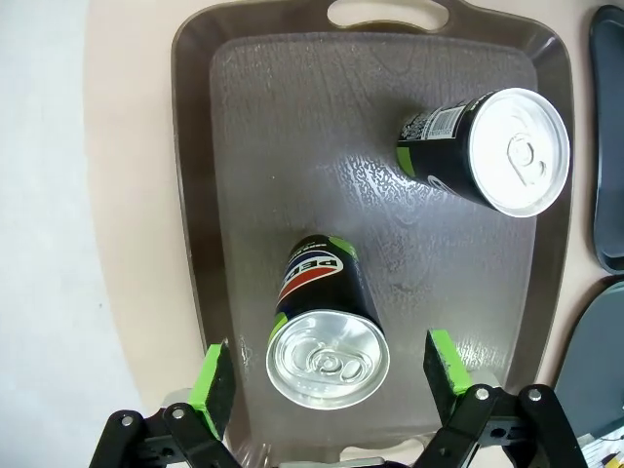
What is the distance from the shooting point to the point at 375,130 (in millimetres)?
228

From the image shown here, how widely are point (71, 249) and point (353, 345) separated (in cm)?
24.8

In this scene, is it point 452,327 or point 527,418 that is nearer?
point 527,418

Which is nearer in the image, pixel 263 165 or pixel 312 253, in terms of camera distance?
pixel 312 253

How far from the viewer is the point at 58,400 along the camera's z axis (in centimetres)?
30.2

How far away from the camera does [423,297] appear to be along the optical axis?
0.262 m

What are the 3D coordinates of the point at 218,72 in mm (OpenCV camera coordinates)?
(-63, -112, 215)

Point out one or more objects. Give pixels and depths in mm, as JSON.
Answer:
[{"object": "slim Pepsi can", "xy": [326, 292], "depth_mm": 150}]

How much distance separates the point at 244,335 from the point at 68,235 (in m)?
0.171

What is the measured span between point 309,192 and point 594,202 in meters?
0.257

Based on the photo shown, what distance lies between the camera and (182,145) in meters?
0.206

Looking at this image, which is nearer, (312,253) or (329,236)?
(312,253)

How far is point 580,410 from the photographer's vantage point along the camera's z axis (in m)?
0.318

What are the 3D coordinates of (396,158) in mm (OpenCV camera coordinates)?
(58, -55, 233)

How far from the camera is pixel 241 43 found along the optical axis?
209 mm

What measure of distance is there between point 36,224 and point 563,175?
0.367m

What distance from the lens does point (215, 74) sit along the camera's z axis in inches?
8.47

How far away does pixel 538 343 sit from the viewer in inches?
10.28
